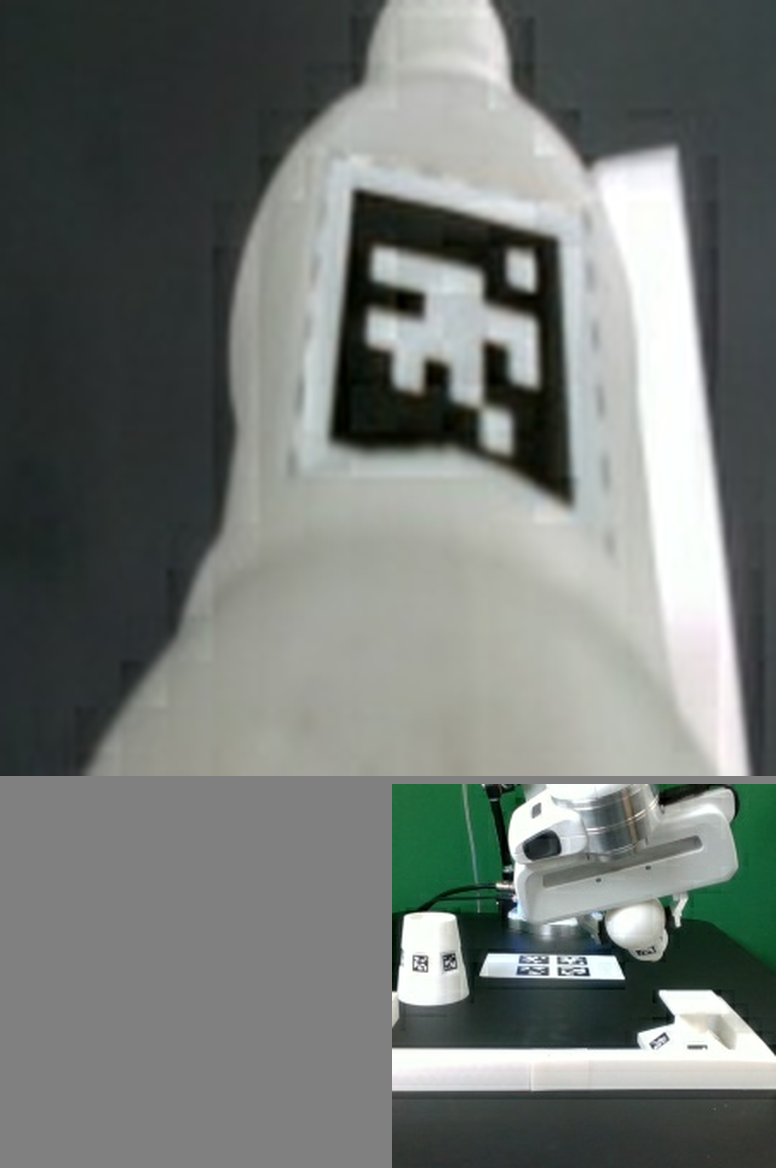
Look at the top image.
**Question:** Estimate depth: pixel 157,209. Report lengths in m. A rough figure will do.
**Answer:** 0.20 meters

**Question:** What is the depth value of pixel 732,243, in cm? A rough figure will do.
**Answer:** 25 centimeters

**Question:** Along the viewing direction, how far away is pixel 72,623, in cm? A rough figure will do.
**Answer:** 18 centimeters

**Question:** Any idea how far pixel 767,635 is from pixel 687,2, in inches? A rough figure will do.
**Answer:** 4 inches

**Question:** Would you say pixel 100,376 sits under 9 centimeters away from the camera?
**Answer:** No

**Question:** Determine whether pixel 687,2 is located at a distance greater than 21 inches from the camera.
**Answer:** No

